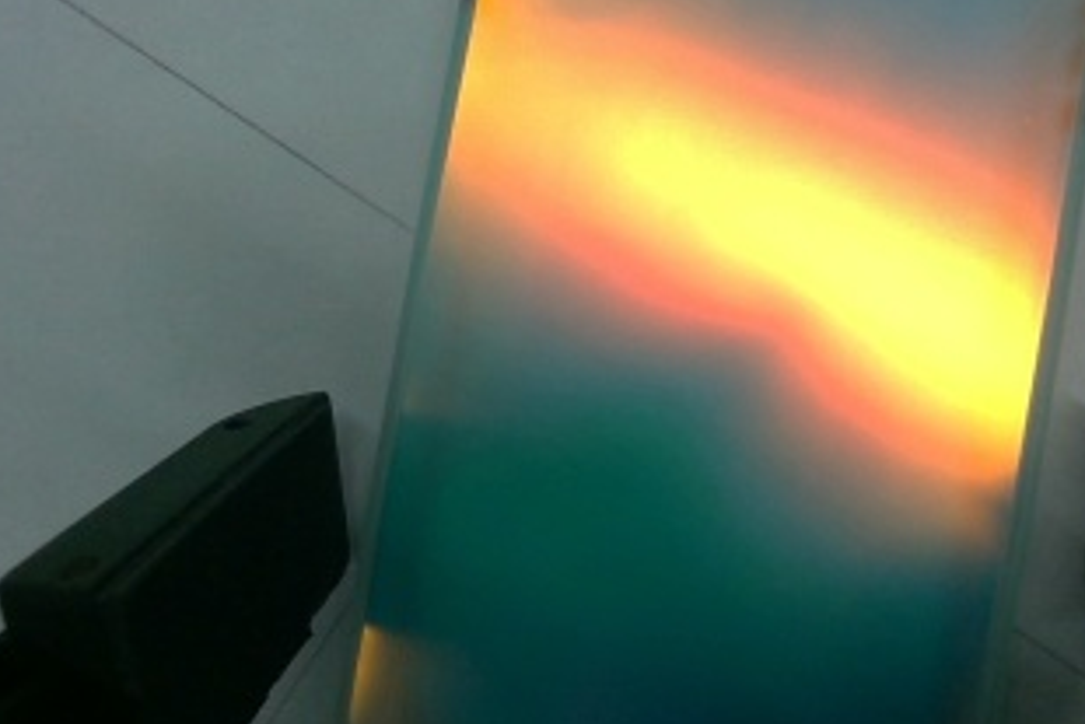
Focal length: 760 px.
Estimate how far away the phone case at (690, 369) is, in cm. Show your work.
Actual span ≈ 8.2 cm
Edge pixels: (405, 324), (1041, 426)
Apparent span = √((1041 − 405)² + (426 − 324)²) = 644 px
Depth = focal length × actual span / apparent span = 760 × 8.2 / 644 = 9.7 cm
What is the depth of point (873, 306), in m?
0.095
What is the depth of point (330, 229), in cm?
10.0
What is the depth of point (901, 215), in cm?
9.5
